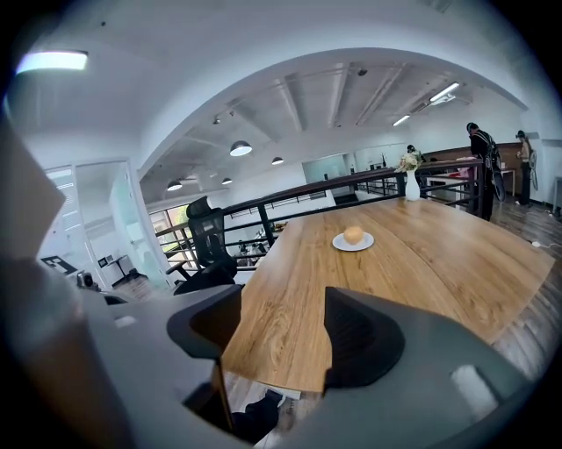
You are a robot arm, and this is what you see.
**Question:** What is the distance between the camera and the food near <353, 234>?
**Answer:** Somewhere near 432 mm.

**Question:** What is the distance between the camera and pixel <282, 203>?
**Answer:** Somewhere near 6480 mm.

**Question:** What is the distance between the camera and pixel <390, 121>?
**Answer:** Somewhere near 3841 mm.

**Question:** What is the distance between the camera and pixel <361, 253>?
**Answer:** Somewhere near 396 mm.

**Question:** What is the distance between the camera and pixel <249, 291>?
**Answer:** Somewhere near 366 mm.

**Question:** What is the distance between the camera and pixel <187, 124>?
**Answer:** Somewhere near 1196 mm.

